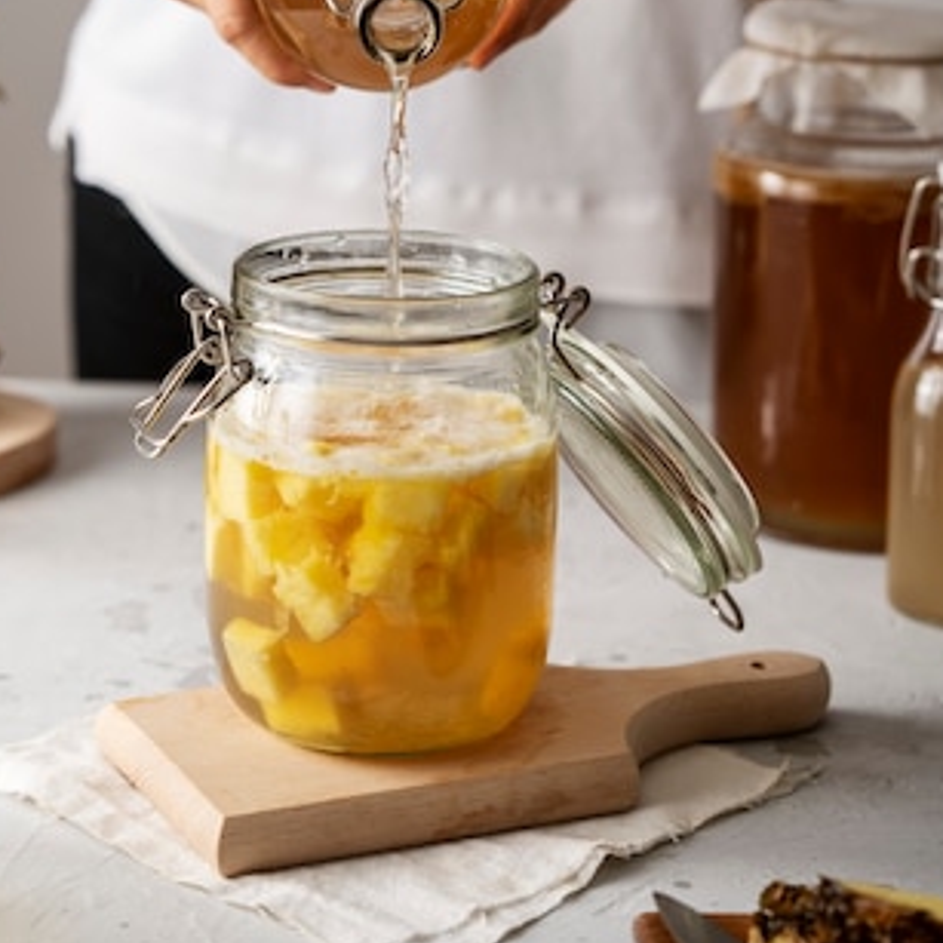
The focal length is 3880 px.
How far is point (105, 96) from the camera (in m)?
1.78
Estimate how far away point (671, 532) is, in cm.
120.0
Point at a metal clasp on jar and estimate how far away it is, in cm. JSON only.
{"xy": [182, 370], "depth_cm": 120.5}
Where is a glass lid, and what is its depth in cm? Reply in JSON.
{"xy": [655, 468], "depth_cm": 119.7}
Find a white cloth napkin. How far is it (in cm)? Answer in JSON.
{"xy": [400, 883], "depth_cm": 114.7}
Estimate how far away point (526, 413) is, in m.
1.21
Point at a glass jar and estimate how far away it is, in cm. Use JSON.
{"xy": [419, 480], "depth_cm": 115.9}
